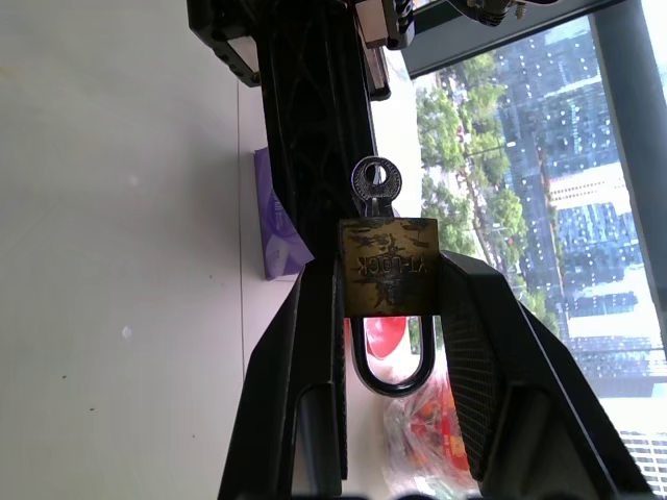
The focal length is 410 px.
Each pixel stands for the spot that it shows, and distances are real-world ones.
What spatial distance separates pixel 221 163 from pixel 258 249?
0.255 feet

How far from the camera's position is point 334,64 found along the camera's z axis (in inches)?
4.42

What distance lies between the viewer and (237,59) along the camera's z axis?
13.0cm

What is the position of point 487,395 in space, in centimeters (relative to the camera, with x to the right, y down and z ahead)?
(2.6, 2.3, 6.5)

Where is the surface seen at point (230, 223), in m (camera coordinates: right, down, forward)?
(-0.076, -0.022, 0.320)

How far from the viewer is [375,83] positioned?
143 millimetres

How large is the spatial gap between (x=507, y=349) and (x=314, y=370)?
30 millimetres

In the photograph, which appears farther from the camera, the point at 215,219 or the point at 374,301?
the point at 215,219

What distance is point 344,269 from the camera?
99 mm

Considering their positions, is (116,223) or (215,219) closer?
(116,223)

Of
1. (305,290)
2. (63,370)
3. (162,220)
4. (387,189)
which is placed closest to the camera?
(305,290)

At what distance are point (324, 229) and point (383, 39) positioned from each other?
0.06m

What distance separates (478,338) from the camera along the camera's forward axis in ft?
0.23

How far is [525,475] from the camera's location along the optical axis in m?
0.06

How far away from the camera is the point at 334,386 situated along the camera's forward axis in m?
0.06

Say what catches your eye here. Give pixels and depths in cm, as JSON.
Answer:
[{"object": "padlock", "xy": [387, 267], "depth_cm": 9.8}, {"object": "key", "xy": [375, 188], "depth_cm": 10.4}]

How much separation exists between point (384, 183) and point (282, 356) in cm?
5.5

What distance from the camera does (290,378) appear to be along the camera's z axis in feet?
0.20
